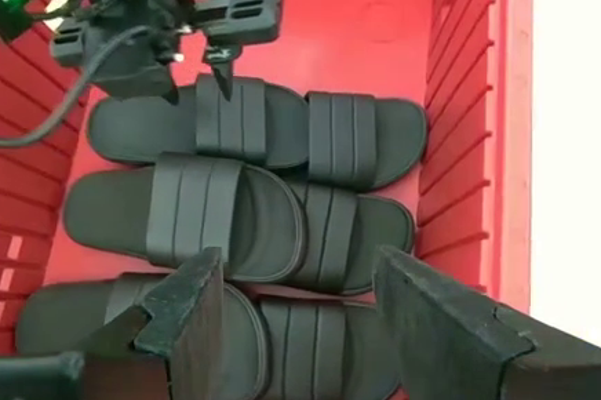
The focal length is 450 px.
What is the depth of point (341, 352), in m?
0.382
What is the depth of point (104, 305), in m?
0.428
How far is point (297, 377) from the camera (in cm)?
37.4
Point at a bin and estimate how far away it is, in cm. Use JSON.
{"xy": [407, 26], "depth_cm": 50.8}
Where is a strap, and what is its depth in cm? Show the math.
Location: (232, 119)
Edges: (196, 119), (265, 119)
Size in the image = 265 - 196 = 69 px
Actual size ≈ 6.5 cm
Distance from the camera = focal length * actual size / size in the image = 450 * 6.5 / 69 = 42.4 cm
